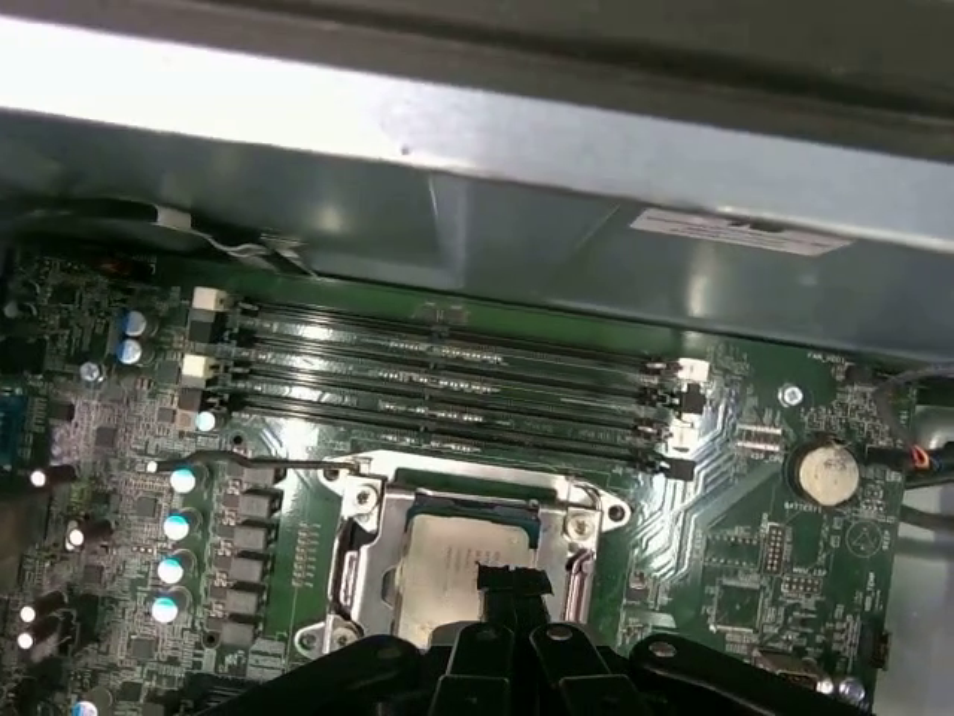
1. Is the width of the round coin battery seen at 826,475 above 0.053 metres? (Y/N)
N.
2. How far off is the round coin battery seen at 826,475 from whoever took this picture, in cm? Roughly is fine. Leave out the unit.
19
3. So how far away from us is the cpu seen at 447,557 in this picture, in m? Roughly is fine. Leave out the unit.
0.19
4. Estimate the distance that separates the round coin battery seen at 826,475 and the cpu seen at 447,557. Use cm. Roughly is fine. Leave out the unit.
13
